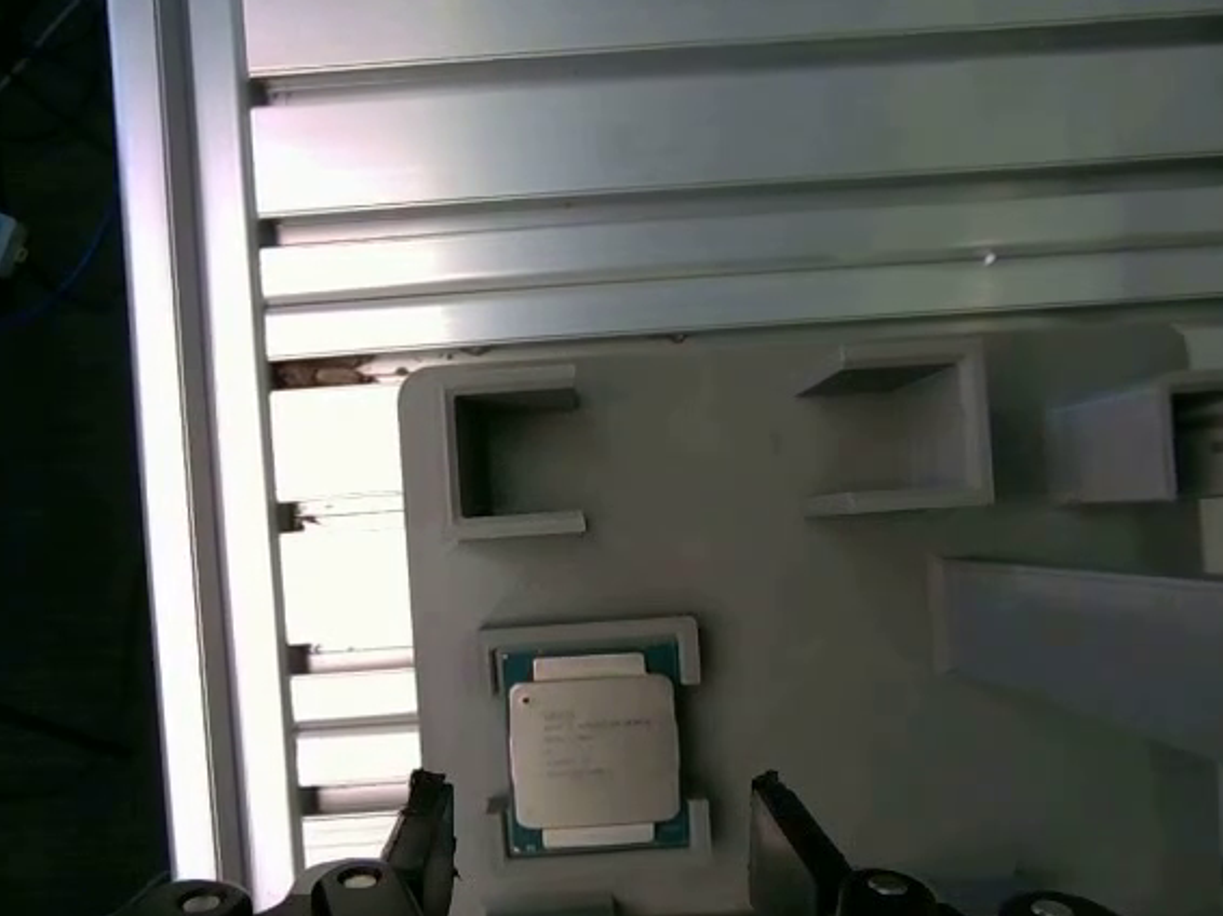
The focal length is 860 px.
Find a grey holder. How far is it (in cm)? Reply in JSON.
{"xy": [904, 405], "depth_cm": 22.7}
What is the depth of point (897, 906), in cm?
9.9
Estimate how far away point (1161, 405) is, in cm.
19.3
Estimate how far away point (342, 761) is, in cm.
23.9
